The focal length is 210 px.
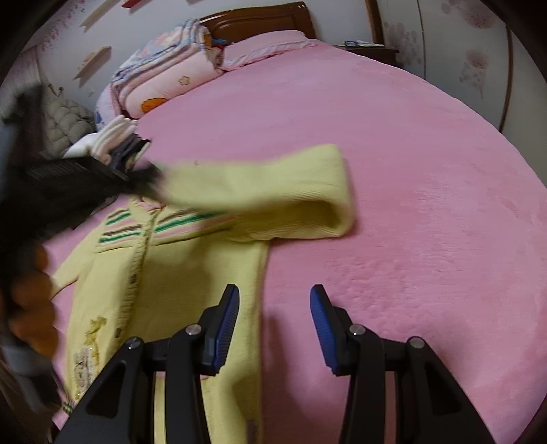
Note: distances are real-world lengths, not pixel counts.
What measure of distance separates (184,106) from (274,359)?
90.0cm

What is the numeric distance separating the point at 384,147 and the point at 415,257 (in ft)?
0.501

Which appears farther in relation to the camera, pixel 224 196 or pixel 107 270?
pixel 107 270

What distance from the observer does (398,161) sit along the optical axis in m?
0.197

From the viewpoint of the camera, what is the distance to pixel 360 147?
9.02 inches

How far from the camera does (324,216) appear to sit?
0.171m

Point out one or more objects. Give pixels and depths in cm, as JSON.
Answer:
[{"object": "pink bed", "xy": [410, 205], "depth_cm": 16.1}]

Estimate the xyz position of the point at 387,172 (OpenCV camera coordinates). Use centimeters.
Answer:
(11.9, -6.7, 19.2)

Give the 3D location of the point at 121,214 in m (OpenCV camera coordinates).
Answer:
(-0.270, -0.036, 0.296)

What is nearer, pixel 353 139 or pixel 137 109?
pixel 353 139

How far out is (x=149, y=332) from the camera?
0.510 feet

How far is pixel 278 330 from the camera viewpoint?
13.5 centimetres

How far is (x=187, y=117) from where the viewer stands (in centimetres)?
54.4

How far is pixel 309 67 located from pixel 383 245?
2.446 feet

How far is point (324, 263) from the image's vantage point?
0.156 m

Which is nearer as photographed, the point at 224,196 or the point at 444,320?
the point at 444,320

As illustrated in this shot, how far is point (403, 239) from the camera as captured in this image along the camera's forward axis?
0.145 metres

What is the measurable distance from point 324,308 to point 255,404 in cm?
8.3
